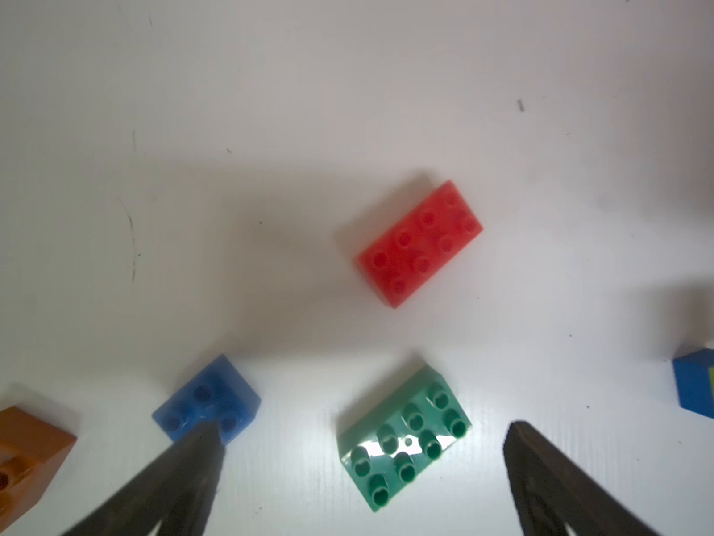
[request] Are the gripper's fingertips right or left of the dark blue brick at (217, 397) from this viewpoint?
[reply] Right.
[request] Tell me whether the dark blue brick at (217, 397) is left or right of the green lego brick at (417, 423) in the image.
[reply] Left.
